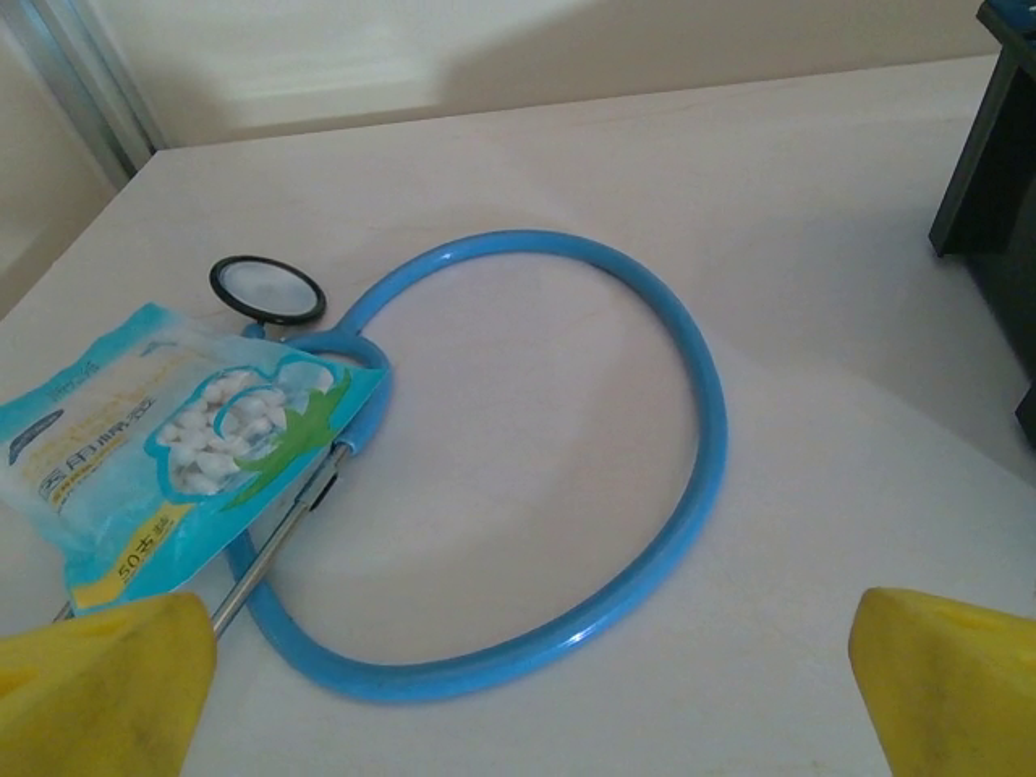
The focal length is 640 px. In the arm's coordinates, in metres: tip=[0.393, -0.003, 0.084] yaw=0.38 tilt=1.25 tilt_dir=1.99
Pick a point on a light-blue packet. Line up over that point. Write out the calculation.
Light-blue packet: at (156, 445)
Going straight down, the gripper lands at: (565, 765)
Offset right in the picture ≈ -0.112 m
Offset up in the picture ≈ 0.076 m
Picture right, in the arm's axes = (cos(yaw), sin(yaw)) = (cos(0.38), sin(0.38)) = (0.929, 0.371)
Picture up, in the arm's axes = (-sin(yaw), cos(yaw)) = (-0.371, 0.929)
Move = offset right · picture right + offset up · picture up = -0.112 · (0.929, 0.371) + 0.076 · (-0.371, 0.929) = (-0.132, 0.029) m
Goal = tip + move = (0.393, -0.003) + (-0.132, 0.029) = (0.261, 0.026) m
Length of the move = √((-0.132)² + 0.029²) = 0.135 m
Lined up before moving (within 0.02 m)? 0.135 ≥ 0.02, so no
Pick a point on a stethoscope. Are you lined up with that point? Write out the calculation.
Stethoscope: at (264, 290)
Going straight down, the gripper lands at: (565, 765)
Offset right in the picture ≈ -0.116 m
Offset up in the picture ≈ 0.174 m
Picture right, in the arm's axes = (cos(yaw), sin(yaw)) = (cos(0.38), sin(0.38)) = (0.929, 0.371)
Picture up, in the arm's axes = (-sin(yaw), cos(yaw)) = (-0.371, 0.929)
Move = offset right · picture right + offset up · picture up = -0.116 · (0.929, 0.371) + 0.174 · (-0.371, 0.929) = (-0.172, 0.119) m
Goal = tip + move = (0.393, -0.003) + (-0.172, 0.119) = (0.221, 0.116) m
Length of the move = √((-0.172)² + 0.119²) = 0.209 m
Lined up (within 0.02 m)? 0.209 ≥ 0.02, so no
